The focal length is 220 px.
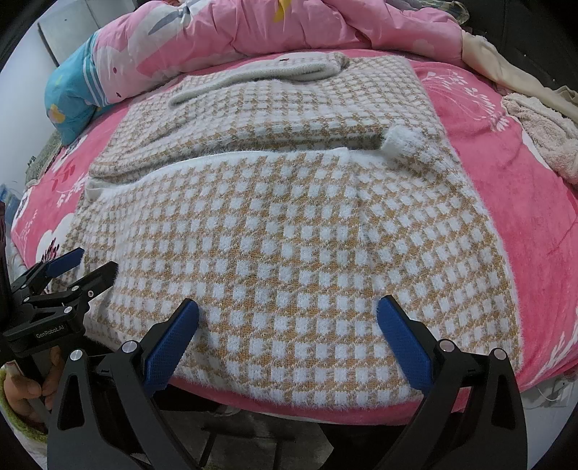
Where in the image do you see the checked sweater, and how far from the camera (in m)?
(282,224), 0.133 m

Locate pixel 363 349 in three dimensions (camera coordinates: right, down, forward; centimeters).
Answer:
(4.2, 5.9, 10.4)

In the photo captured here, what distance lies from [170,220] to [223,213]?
4.1 centimetres

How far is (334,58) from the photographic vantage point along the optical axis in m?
0.219

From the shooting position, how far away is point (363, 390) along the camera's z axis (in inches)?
3.63

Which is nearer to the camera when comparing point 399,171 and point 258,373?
point 258,373

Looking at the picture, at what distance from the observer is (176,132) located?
189mm

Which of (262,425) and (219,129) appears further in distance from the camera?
(262,425)

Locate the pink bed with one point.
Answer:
[523,202]

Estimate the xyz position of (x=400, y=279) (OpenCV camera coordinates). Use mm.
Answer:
(65, 22, 112)

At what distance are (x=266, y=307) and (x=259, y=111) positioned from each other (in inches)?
5.91

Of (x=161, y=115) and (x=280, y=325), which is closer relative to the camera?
(x=280, y=325)

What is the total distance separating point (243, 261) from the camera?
12.7cm

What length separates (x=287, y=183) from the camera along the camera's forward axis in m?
0.143

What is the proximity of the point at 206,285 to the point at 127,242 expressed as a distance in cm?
8.4

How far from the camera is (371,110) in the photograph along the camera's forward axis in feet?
0.499

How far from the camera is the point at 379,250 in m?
0.122

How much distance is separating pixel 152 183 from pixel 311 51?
42.0cm

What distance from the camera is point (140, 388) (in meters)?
0.046
